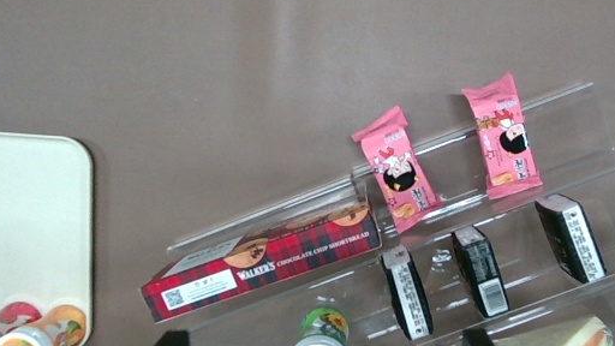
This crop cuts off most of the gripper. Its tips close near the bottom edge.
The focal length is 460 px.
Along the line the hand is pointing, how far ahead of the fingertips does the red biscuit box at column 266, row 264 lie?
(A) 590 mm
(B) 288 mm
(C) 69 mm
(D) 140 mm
(B) 288 mm
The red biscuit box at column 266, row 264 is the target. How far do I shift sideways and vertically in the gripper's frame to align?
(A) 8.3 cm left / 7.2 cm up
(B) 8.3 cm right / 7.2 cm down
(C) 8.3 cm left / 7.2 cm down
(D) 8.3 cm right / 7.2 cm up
(C) 8.3 cm left / 7.2 cm down
